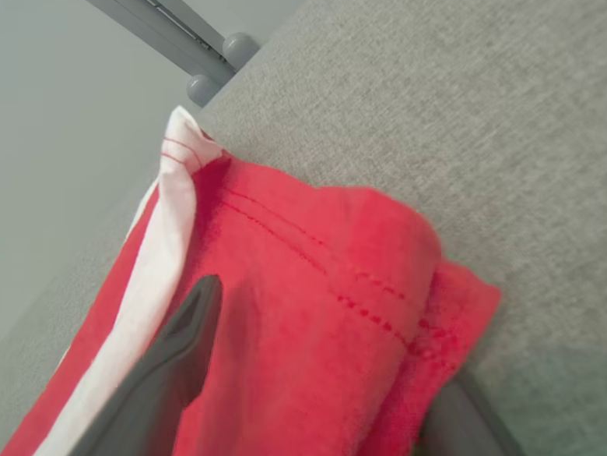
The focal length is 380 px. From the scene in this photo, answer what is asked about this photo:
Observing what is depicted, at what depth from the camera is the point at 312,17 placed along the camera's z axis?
0.516ft

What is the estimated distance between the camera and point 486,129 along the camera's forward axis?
87 mm

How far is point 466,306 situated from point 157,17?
48.2 centimetres

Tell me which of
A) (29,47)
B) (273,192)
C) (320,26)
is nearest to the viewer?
(273,192)

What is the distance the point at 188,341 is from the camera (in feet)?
0.257

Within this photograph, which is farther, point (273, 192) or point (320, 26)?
point (320, 26)

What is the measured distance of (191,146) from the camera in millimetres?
125

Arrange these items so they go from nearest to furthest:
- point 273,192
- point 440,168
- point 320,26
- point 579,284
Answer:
point 579,284, point 440,168, point 273,192, point 320,26

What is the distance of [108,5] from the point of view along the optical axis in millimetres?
405

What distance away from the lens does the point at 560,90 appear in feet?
0.262

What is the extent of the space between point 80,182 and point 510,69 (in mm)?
606

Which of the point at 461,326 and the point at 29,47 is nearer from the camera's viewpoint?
the point at 461,326

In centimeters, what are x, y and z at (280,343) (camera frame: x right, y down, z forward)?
(-0.6, 2.9, 9.4)

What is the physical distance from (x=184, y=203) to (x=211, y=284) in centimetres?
4.0

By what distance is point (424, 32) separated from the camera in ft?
0.366

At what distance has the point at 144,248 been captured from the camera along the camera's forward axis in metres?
0.130

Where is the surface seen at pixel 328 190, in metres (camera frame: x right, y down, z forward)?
(0.006, -0.010, 0.106)

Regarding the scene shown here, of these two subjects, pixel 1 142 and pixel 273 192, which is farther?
pixel 1 142

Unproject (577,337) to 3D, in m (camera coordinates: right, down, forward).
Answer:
(0.044, 0.018, 0.062)

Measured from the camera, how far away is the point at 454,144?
0.090 m

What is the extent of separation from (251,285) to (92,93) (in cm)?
47.0

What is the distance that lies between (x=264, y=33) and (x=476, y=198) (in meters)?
0.464

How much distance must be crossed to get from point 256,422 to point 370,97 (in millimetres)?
93
